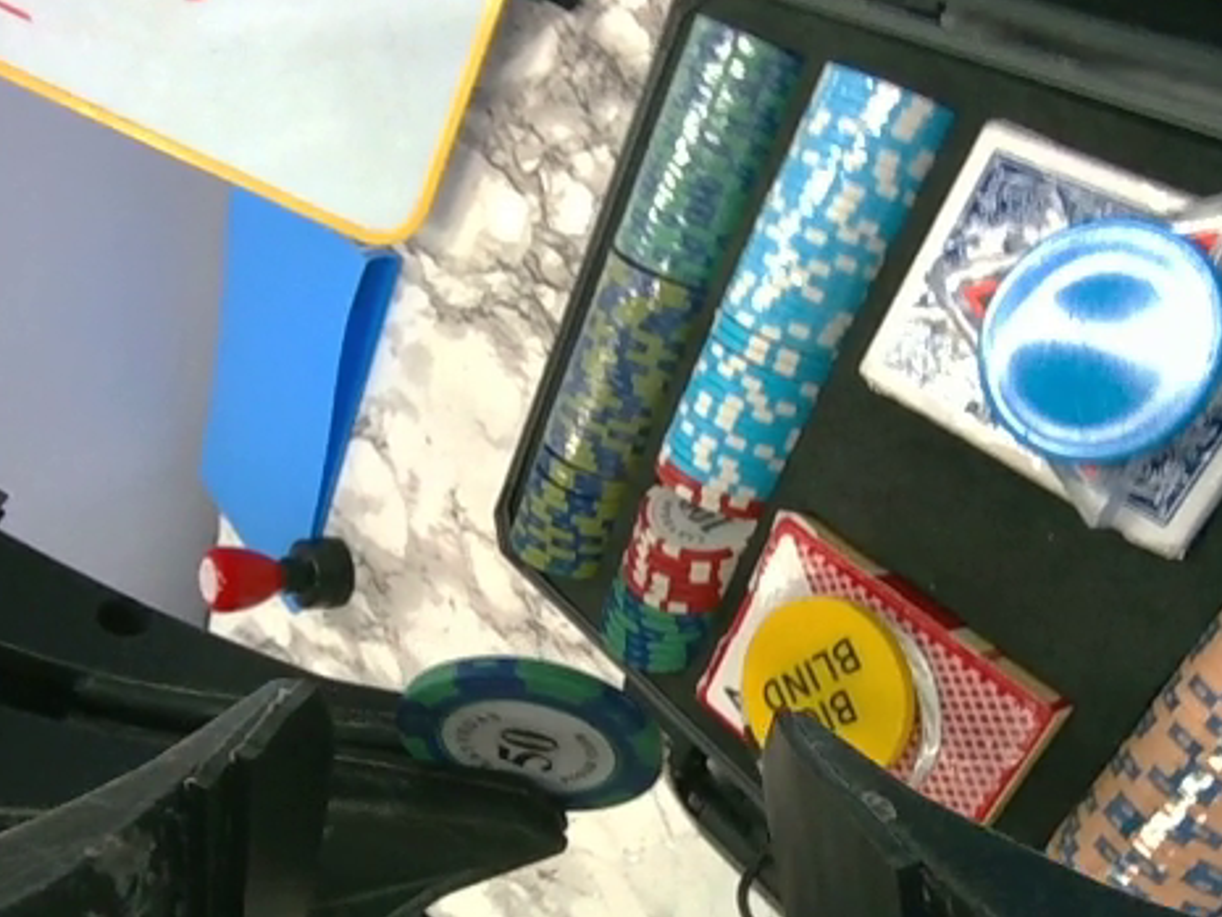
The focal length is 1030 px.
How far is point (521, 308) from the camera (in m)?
0.456
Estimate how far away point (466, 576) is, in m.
0.501
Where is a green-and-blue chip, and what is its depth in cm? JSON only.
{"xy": [529, 729], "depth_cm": 14.9}
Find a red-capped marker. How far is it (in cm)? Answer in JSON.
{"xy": [264, 579], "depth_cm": 55.3}
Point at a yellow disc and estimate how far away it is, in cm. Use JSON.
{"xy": [813, 679], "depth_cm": 26.7}
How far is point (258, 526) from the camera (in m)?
0.644
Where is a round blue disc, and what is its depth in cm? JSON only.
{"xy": [1102, 337], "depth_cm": 20.9}
